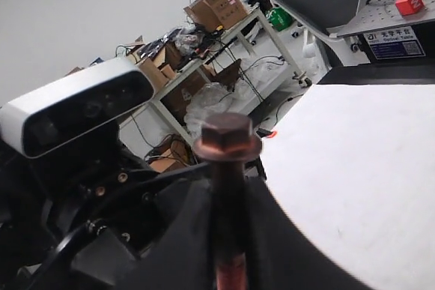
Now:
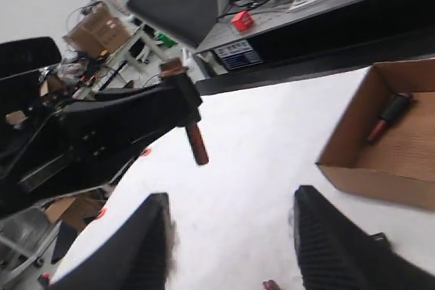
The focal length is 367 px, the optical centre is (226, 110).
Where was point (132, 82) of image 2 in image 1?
[240, 60]
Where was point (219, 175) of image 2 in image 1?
[372, 180]
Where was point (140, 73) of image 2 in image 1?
[248, 52]
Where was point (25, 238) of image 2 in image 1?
hidden
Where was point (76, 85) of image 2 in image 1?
[190, 56]
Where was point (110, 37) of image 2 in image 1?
[228, 13]
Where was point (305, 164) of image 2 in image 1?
out of view
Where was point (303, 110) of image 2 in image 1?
out of view
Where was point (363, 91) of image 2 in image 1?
out of view
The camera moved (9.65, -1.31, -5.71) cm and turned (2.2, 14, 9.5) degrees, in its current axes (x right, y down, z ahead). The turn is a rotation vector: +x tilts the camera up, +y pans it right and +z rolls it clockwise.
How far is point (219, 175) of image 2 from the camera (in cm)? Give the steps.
Match in image 1: (372, 180)
Lens distortion: small
Corrected for the turn = (372, 180) rotated by (-2.2, -14, -9.5) degrees = (286, 173)
Parallax in x = 286 - 219 = 67 px
Pixels from centre = 286 - 226 = 60 px
Depth = (focal length * move right - pixels from centre * move ahead) / parallax = (367 * 9.65 - 60 * (-5.71)) / 67 = (3541.55 - (-342.6)) / 67 = 3884.15 / 67 = 58.0 cm
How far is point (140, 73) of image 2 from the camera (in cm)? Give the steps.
Match in image 1: (248, 52)
Lens distortion: small
Corrected for the turn = (248, 52) rotated by (-2.2, -14, -9.5) degrees = (149, 70)
Parallax in x = 149 - 140 = 9 px, too small to triangulate
Depth by eye ~ 342.1 cm
